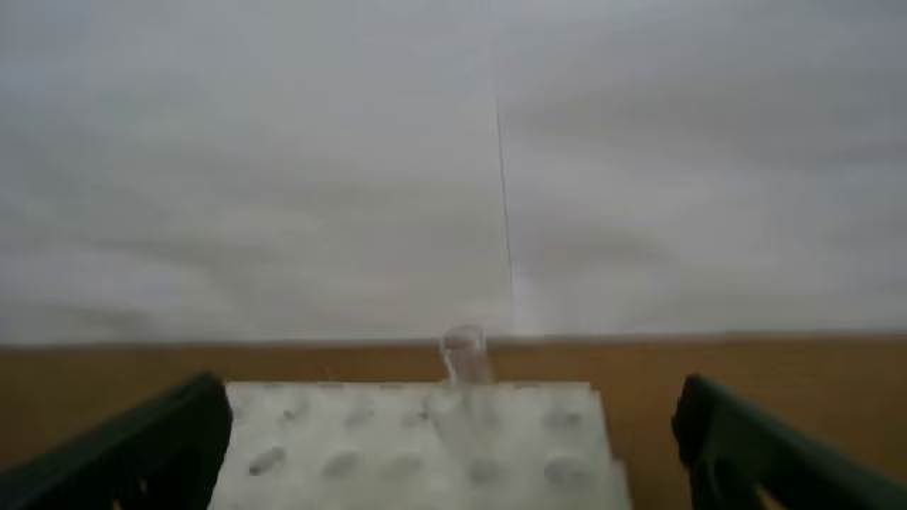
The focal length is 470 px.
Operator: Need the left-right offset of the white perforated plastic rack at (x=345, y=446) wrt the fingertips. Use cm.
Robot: I'd say 4.6 centimetres to the left.
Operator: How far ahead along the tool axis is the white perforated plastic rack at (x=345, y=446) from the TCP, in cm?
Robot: Around 6.0 centimetres forward.
